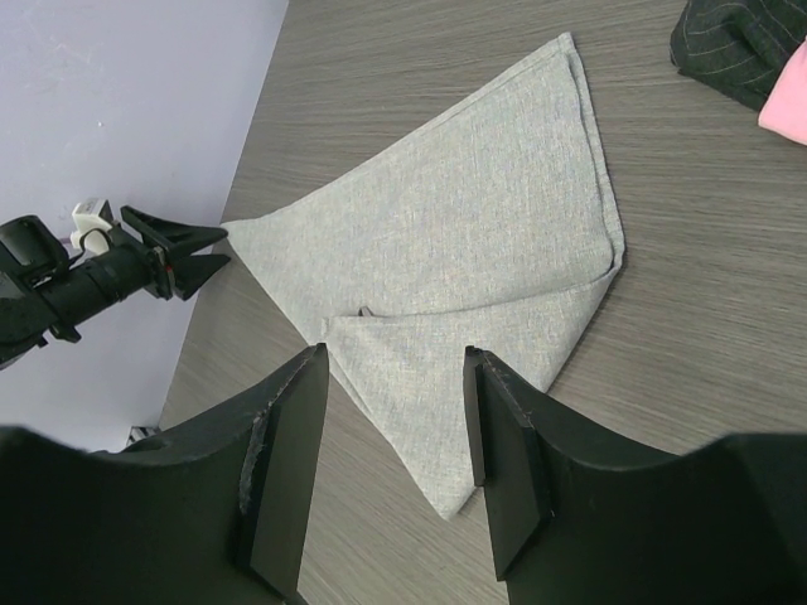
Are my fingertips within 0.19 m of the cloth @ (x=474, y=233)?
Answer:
Nope
